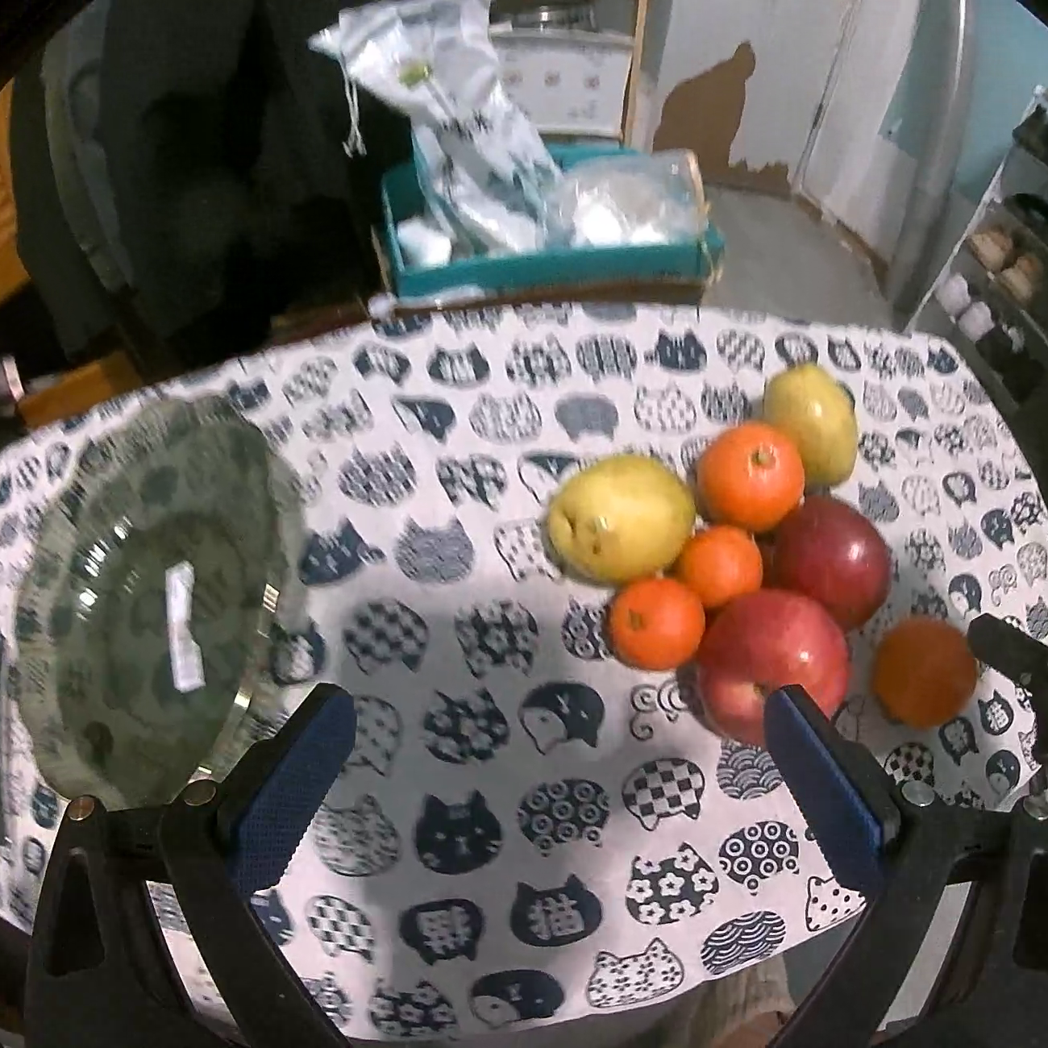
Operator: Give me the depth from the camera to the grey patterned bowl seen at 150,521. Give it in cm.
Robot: 25.0 cm
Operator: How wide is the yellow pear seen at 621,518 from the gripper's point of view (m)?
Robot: 0.069 m
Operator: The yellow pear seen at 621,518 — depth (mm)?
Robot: 209 mm
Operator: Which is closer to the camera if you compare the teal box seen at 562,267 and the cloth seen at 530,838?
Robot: The cloth
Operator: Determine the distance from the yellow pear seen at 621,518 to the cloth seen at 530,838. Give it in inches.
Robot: 5.8 in
